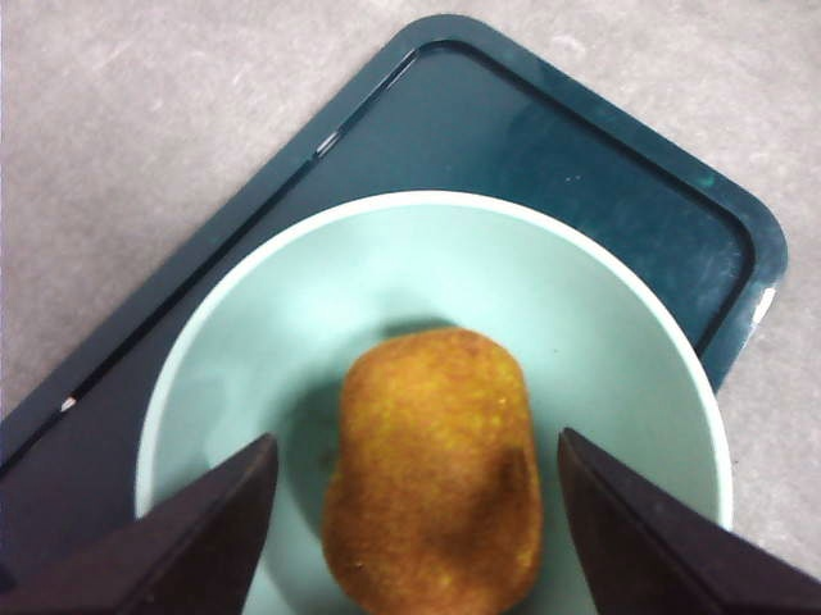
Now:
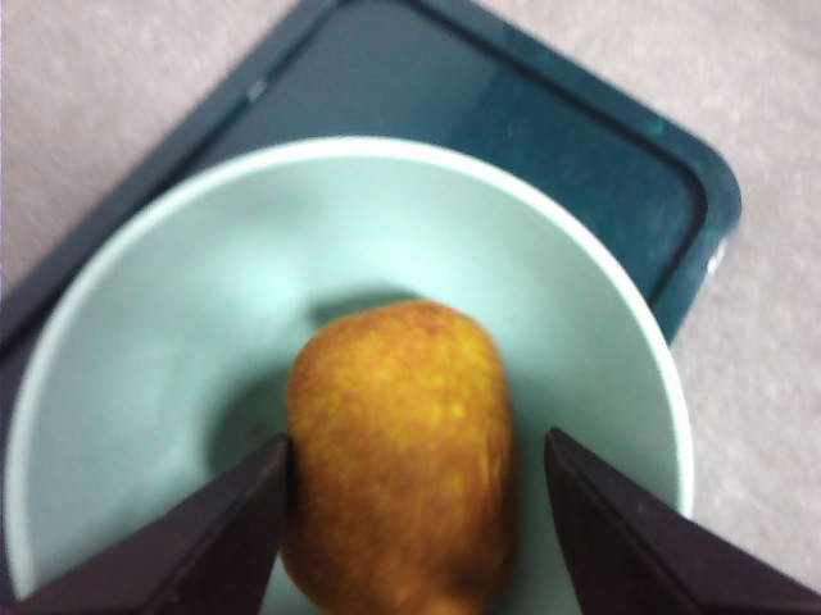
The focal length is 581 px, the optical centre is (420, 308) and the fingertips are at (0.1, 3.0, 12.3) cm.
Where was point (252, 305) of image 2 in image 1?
[316, 326]
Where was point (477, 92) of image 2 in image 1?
[537, 142]
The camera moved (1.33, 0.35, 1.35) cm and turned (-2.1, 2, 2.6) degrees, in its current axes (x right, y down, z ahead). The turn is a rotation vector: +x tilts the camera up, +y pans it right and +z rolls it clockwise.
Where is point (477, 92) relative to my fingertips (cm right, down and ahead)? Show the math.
Match in image 1: (537, 142)
Lens distortion: small
With the camera's turn undone = (537, 142) rotated by (2.1, -2, -2.6) degrees = (509, 115)
Shift in x = 509 − 477 = 32 px
Pixels from centre = 509 − 420 = 89 px
Depth = (focal length × move right − pixels from centre × move ahead) / shift = (581 × 1.33 − 89 × 1.35) / 32 = (772.73 − 120.15) / 32 = 652.58 / 32 = 20.4 cm
Right of the camera = (x − centre x) × depth / focal length = (477 − 420) × 20.4 / 581 = 2.0 cm
Down from the camera = (y − centre y) × depth / focal length = (92 − 308) × 20.4 / 581 = -7.6 cm
From the fingertips = (right, down, depth) − fingertips = (2.0, -7.6, 20.4) − (0.1, 3.0, 12.3) = (1.9, -10.6, 8.1) cm
If I closed now, would that point be between the fingertips? no
